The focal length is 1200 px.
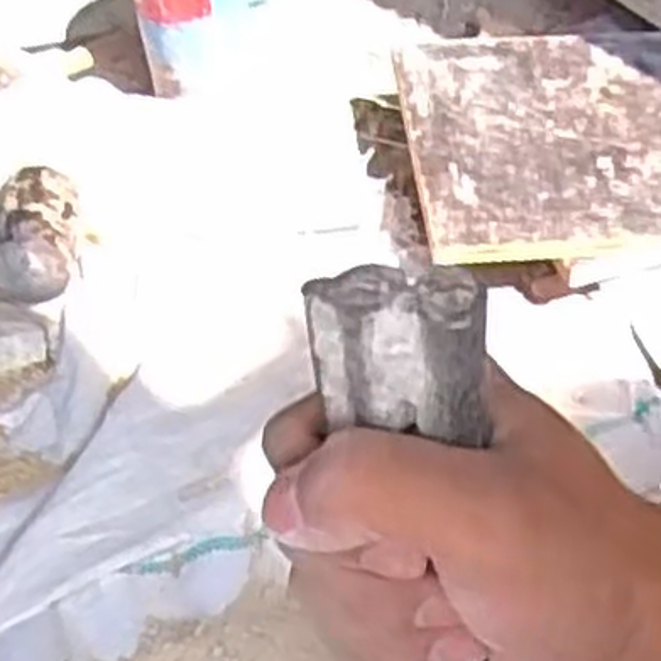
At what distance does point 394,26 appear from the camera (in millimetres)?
1086

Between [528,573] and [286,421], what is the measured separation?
0.065 meters

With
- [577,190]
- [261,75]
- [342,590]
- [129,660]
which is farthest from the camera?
[261,75]

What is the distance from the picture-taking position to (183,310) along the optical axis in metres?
0.867

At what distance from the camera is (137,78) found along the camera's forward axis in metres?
1.063

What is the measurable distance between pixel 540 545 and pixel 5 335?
26.94 inches

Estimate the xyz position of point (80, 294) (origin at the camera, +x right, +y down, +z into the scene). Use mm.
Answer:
(-181, -26, 884)

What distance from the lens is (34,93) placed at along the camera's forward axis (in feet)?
3.227

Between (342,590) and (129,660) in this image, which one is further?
(129,660)

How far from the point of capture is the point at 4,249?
863mm

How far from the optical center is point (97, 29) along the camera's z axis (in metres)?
1.100

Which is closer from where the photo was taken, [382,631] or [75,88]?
[382,631]

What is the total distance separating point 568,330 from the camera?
2.731ft

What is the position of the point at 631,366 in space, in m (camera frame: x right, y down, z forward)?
(0.205, 0.024, 0.804)

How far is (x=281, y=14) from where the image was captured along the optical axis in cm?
93.8

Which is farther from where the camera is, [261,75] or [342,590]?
[261,75]

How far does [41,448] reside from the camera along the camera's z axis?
2.630 feet

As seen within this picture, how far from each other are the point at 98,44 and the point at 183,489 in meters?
0.491

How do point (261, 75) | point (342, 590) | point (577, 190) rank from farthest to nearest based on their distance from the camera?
point (261, 75)
point (577, 190)
point (342, 590)

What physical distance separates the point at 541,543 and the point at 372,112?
77.2 cm

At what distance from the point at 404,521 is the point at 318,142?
2.434 feet

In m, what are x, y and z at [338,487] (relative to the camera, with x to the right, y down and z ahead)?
(0.002, 0.032, 0.241)

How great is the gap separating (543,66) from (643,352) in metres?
0.264
